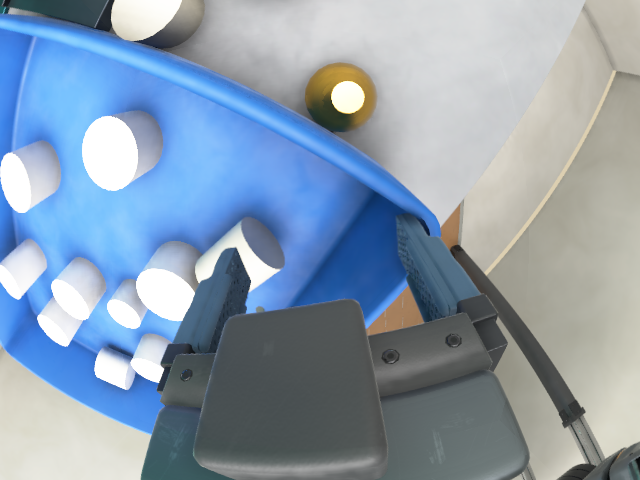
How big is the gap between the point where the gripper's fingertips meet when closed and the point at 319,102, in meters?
0.114

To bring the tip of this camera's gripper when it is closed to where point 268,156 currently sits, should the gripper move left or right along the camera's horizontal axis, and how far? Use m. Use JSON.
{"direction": "left", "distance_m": 0.044}

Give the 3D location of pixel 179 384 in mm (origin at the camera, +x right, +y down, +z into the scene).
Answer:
(-43, 44, 65)

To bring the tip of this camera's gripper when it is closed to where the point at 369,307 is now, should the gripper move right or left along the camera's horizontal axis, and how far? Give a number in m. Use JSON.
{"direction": "right", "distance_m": 0.034}

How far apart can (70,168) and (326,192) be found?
286mm

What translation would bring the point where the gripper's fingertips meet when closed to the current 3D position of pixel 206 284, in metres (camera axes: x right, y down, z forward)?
(-0.056, 0.016, -0.034)

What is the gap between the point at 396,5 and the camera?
0.162 meters

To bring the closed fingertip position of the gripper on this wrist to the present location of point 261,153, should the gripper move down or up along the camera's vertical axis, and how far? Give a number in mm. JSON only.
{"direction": "up", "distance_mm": 81}

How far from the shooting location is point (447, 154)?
0.781ft

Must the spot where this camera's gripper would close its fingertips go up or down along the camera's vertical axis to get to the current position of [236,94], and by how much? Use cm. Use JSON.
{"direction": "up", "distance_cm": 6.8}

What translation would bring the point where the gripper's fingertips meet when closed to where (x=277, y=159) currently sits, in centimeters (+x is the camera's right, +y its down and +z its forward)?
(-3.6, -7.6, 6.4)

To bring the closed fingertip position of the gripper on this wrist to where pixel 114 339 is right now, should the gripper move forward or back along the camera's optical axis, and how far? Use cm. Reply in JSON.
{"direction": "forward", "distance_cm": 17.2}

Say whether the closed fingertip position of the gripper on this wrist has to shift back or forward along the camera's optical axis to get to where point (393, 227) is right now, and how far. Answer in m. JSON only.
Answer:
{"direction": "forward", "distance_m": 0.032}

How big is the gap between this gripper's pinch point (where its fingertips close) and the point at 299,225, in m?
0.102

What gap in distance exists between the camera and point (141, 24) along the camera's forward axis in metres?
0.114

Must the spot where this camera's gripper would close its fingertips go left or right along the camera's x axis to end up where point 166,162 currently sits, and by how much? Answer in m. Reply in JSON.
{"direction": "left", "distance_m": 0.141}

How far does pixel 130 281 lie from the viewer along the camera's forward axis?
26.8 cm

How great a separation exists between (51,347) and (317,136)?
58.0 centimetres

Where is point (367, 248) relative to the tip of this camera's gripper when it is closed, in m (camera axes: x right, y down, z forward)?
(0.039, 0.001, 0.053)

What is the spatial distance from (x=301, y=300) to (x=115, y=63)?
0.312 meters
